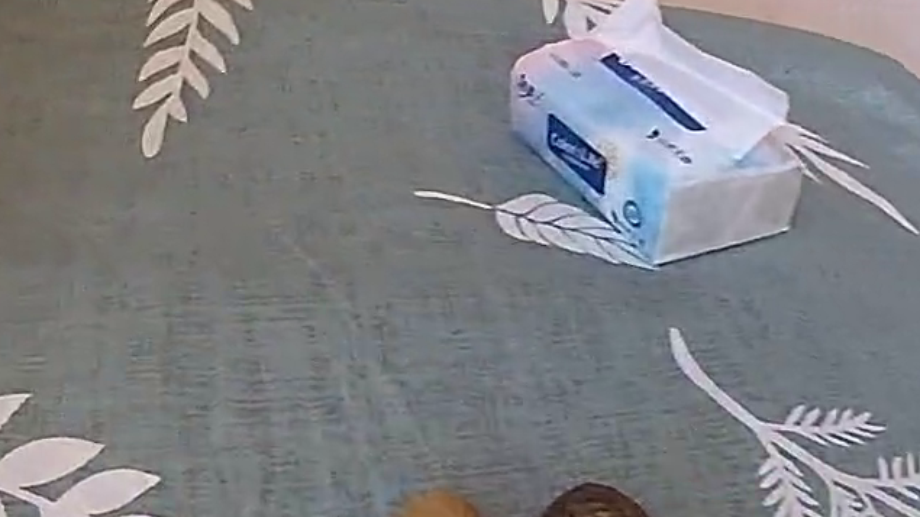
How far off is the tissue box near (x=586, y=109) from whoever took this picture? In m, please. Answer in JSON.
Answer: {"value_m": 0.402}
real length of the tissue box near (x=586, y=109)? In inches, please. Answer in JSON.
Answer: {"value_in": 5.8}
